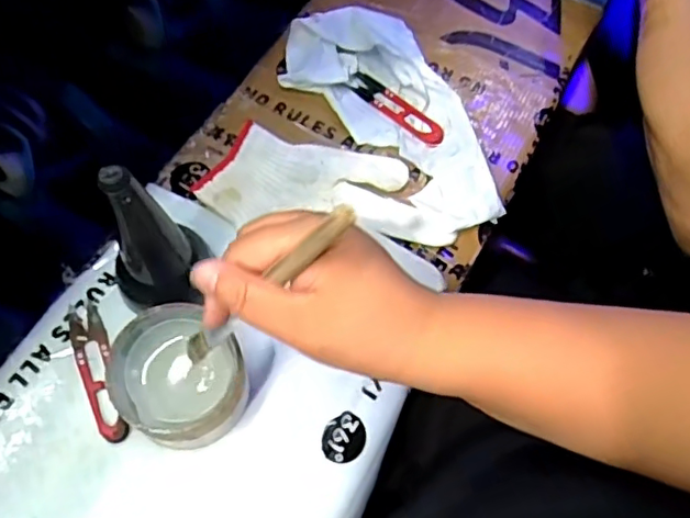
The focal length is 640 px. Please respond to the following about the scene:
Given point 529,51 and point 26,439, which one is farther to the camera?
point 529,51

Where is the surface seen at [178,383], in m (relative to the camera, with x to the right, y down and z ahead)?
(-0.110, 0.083, 0.426)

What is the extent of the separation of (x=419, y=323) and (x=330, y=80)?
310mm

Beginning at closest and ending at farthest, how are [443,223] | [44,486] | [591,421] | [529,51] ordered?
1. [591,421]
2. [44,486]
3. [443,223]
4. [529,51]

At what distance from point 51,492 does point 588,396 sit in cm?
33.4

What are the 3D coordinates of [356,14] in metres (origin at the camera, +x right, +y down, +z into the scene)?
(0.010, -0.218, 0.573)

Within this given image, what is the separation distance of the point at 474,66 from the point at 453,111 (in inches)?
2.57

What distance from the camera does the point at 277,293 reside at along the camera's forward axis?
11.88 inches

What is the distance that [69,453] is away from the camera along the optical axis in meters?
0.421

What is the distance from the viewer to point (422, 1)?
24.60 inches

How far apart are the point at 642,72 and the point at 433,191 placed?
173 millimetres

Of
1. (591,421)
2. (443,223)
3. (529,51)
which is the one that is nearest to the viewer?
(591,421)

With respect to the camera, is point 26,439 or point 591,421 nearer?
point 591,421

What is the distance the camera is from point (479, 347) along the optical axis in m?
0.303

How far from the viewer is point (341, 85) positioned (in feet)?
1.830

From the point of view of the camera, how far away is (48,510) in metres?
0.407

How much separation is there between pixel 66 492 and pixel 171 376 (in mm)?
97

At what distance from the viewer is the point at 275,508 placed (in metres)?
0.412

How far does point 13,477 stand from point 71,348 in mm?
89

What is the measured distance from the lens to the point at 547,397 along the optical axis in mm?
300

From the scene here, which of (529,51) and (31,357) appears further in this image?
(529,51)

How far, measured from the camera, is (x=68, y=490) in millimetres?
413

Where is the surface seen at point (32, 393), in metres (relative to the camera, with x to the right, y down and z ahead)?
(-0.210, 0.090, 0.432)
